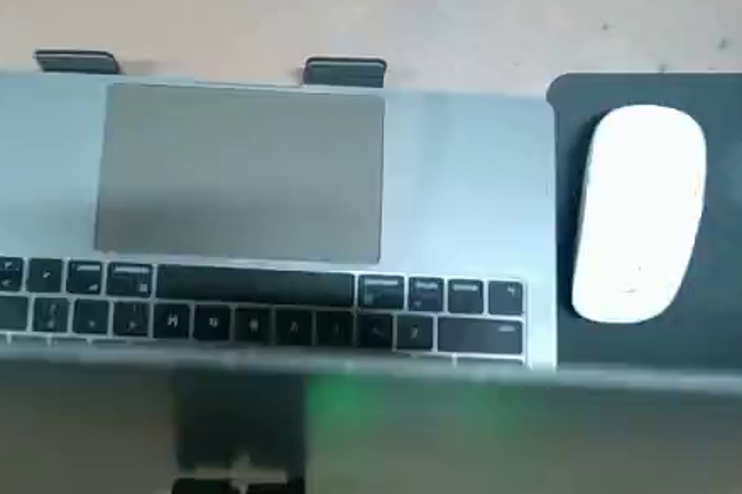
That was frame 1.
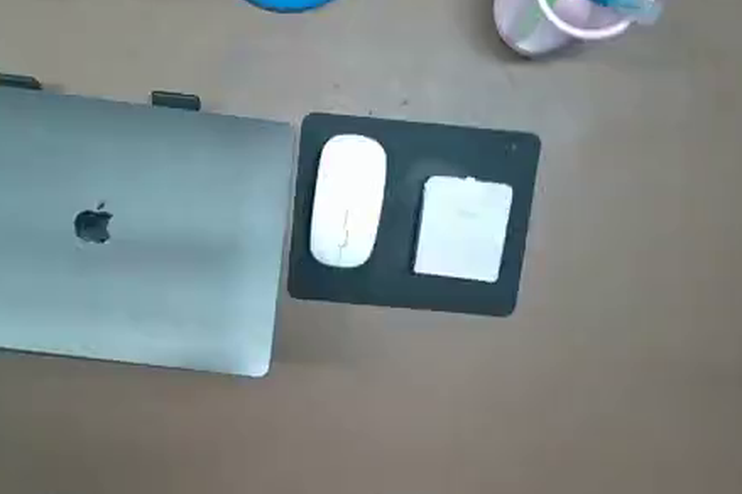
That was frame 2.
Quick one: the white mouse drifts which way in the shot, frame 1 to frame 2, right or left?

Left.

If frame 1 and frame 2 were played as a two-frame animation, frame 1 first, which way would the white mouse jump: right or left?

Left.

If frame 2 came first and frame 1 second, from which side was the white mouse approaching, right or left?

Left.

